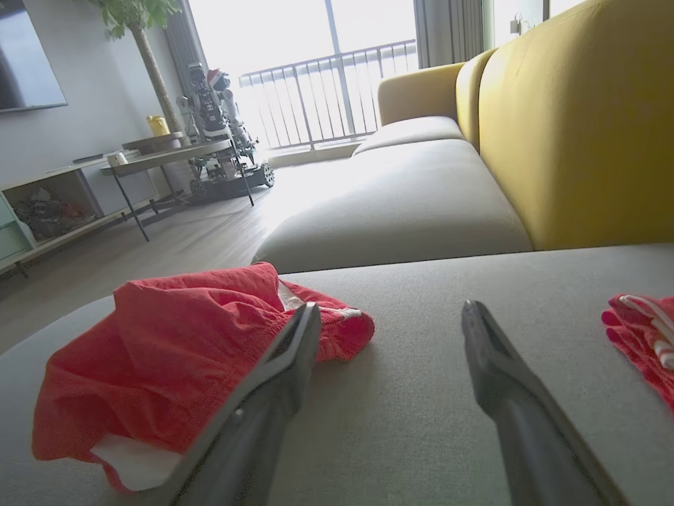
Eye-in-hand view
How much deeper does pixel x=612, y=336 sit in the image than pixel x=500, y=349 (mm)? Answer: 163 mm.
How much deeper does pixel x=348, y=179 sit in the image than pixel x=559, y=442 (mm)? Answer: 1010 mm.
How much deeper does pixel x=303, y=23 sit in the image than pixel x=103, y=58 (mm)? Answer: 440 mm.
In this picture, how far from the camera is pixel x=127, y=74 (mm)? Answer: 2967 mm.
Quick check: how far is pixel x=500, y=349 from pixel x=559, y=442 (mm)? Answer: 27 mm.
